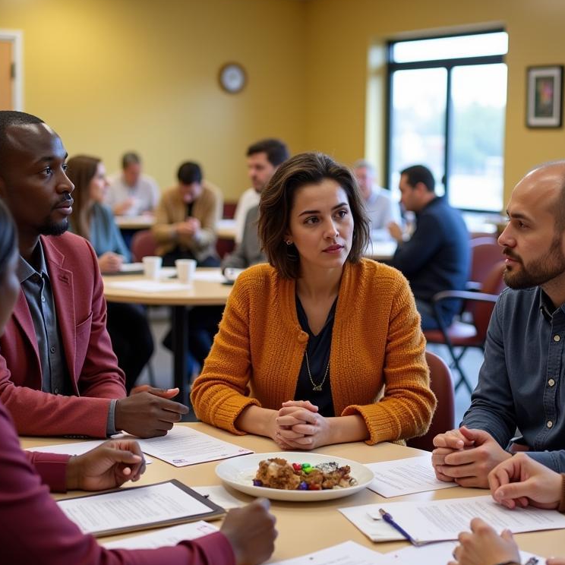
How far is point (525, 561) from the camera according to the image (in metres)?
1.40

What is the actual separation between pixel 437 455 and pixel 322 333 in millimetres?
654

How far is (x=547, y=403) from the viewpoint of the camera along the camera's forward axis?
6.89ft

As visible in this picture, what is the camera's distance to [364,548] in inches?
57.4

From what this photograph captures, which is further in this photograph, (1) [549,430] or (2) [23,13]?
(2) [23,13]

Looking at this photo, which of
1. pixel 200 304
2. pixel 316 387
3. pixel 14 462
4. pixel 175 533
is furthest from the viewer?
pixel 200 304

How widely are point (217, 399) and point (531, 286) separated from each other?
0.79 metres

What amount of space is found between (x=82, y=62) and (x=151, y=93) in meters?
0.82

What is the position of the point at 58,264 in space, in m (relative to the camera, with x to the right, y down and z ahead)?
(-0.57, -0.04, 2.37)

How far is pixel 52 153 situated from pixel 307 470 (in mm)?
1075

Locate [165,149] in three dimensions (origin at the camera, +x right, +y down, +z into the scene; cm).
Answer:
(-130, -148, 1042)

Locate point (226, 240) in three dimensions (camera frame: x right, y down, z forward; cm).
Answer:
(-49, -37, 819)

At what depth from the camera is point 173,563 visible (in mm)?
1285

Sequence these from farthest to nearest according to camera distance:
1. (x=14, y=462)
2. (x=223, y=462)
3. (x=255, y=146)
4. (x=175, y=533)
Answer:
(x=255, y=146), (x=223, y=462), (x=175, y=533), (x=14, y=462)

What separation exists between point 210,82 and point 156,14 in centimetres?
95

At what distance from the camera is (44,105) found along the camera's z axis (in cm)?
970

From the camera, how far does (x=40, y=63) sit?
9.63 m

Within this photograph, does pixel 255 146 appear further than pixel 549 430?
Yes

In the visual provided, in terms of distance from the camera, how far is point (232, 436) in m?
2.15

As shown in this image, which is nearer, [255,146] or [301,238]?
[301,238]

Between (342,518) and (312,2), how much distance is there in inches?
398

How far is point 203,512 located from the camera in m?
1.57

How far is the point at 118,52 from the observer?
1008 centimetres
